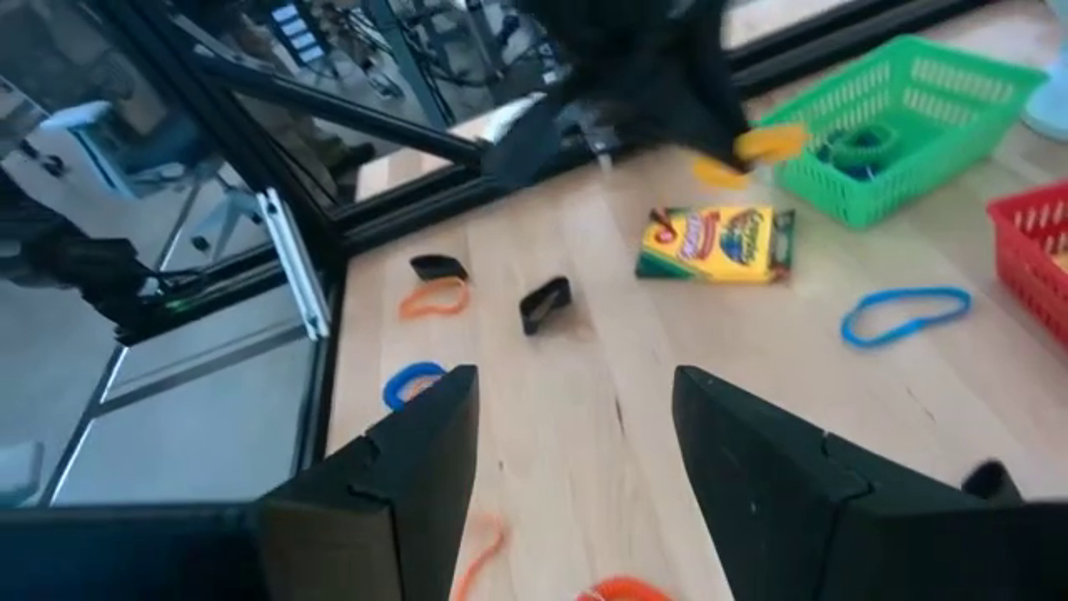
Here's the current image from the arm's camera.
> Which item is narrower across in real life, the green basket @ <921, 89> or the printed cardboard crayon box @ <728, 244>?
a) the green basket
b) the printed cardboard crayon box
b)
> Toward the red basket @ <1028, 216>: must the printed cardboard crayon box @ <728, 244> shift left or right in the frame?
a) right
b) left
a)
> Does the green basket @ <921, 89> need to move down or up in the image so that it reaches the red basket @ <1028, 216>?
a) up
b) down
b)
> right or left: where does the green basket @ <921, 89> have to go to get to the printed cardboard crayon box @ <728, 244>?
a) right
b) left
b)
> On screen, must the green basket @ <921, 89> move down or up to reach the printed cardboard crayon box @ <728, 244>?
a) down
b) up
a)
